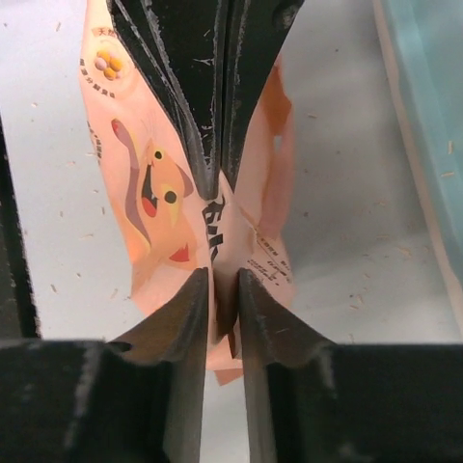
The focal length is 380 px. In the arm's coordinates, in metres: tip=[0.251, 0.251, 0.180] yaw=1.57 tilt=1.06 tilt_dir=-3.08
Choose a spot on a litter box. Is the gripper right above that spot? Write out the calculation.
Litter box: at (456, 55)
Where the gripper would land: (223, 276)
Error right in the picture: about 0.120 m
Error up in the picture: about 0.117 m
Picture right, in the arm's axes = (cos(yaw), sin(yaw)) = (cos(1.57), sin(1.57)) = (0.001, 1.000)
Picture up, in the arm's axes = (-sin(yaw), cos(yaw)) = (-1.000, 0.001)
Move = error right * picture right + error up * picture up = 0.120 * (0.001, 1.000) + 0.117 * (-1.000, 0.001) = (-0.117, 0.120) m
Target = tip + move = (0.251, 0.251) + (-0.117, 0.120) = (0.134, 0.371) m
Distance to move = sqrt((-0.117)^2 + 0.120^2) = 0.168 m
Lined up (within 0.02 m)? 0.168 >= 0.02, so no
